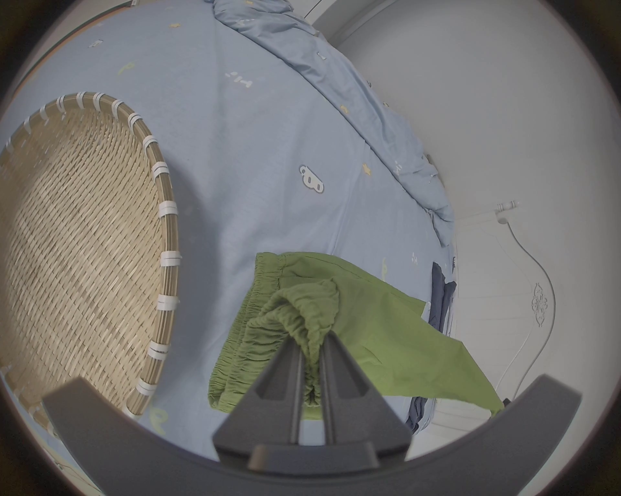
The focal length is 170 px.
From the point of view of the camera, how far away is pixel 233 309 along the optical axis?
0.514 ft

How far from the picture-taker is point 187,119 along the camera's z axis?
144 millimetres

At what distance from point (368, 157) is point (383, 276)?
30.4cm

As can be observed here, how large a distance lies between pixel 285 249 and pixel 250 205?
6.7cm

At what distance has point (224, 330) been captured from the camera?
0.147 metres

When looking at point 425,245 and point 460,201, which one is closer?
point 425,245

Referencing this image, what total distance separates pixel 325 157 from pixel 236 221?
0.678ft

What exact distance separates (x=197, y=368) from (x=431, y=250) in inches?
31.57

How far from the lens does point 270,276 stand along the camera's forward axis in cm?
17.7

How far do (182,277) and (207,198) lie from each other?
0.085m

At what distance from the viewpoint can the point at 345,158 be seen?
1.057ft

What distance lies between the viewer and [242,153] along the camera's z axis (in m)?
0.187

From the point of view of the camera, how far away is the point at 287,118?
0.242m

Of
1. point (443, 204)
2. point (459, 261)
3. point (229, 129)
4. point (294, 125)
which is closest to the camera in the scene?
point (229, 129)

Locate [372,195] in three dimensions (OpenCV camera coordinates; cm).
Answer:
(14.2, -12.1, 36.2)

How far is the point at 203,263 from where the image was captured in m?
0.147

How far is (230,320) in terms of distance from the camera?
153 mm

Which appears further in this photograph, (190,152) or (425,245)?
(425,245)

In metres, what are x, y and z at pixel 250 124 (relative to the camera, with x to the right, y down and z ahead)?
(-0.086, -0.178, 0.198)

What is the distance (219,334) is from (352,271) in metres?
0.206

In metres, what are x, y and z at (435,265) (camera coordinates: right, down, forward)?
(0.506, 0.073, 0.581)

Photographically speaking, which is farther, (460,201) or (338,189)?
(460,201)

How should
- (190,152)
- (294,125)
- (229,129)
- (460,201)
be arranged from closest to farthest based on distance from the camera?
(190,152), (229,129), (294,125), (460,201)
